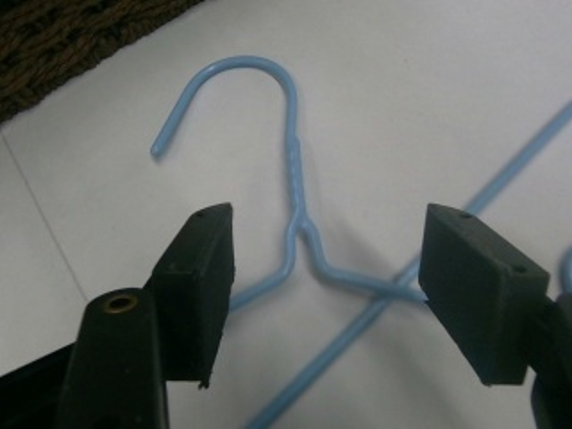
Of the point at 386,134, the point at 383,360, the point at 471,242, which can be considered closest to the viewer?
the point at 471,242

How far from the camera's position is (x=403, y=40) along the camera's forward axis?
166mm

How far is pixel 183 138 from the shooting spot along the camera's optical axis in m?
0.160

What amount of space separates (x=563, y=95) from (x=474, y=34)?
44 mm

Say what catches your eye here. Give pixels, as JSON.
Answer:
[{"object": "blue hanger", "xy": [299, 218]}]

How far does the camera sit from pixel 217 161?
0.508ft

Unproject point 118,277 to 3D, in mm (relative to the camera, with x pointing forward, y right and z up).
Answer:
(143, -61, -23)

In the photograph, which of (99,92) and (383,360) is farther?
(99,92)

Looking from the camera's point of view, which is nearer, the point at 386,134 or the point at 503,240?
the point at 503,240

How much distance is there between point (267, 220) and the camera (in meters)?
0.145

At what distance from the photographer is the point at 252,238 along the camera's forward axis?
0.143m

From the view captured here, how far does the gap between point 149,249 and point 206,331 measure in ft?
0.268

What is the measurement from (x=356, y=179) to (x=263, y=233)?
4.1 centimetres

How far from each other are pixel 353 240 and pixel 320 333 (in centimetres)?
3.4

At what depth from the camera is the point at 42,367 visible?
0.207 feet

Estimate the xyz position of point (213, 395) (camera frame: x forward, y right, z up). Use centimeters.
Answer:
(12.8, -2.4, -6.0)

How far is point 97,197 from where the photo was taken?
0.155m

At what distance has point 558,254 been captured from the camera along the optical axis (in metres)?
0.131
